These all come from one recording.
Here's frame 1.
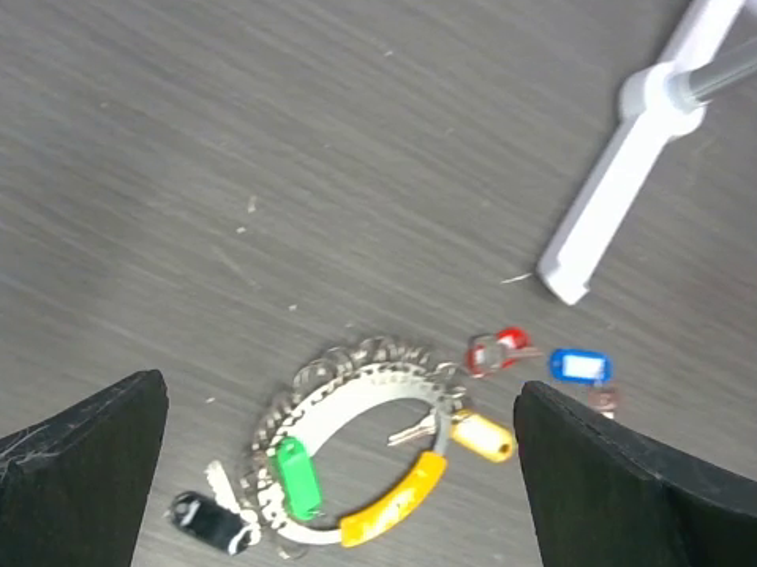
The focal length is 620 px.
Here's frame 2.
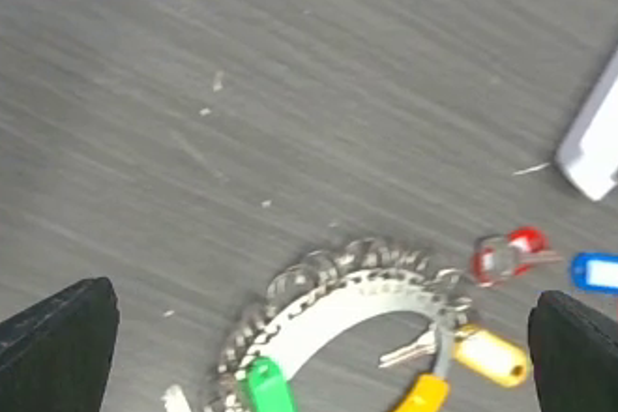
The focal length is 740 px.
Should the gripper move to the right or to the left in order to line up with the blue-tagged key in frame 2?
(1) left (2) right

(2)

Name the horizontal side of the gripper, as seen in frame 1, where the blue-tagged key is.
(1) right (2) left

(1)

